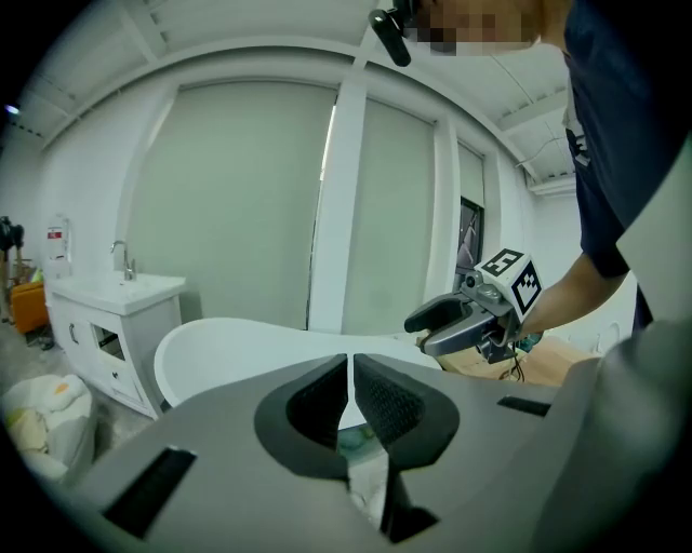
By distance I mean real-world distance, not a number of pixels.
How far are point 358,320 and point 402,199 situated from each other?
1012 millimetres

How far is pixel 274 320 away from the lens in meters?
1.053

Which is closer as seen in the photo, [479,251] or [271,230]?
[271,230]

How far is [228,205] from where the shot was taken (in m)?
0.872

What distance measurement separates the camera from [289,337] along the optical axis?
86.8cm

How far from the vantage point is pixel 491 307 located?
16.7cm

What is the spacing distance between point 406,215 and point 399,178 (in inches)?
12.02

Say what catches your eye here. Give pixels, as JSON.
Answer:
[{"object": "white vanity", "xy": [108, 313]}]

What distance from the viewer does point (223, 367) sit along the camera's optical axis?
586mm

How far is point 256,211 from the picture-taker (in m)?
0.934

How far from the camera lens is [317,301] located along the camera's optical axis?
0.970m

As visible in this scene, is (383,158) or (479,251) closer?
(383,158)

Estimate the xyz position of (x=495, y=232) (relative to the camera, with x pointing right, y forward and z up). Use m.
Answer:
(1.622, 1.388, 0.465)

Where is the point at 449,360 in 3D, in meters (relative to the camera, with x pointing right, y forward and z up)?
(0.536, 0.718, -0.447)

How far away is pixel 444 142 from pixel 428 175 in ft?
1.267

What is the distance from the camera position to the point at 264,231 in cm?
96.8

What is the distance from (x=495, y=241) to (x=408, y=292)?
1.224 m

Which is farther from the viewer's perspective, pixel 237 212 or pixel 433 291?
pixel 433 291
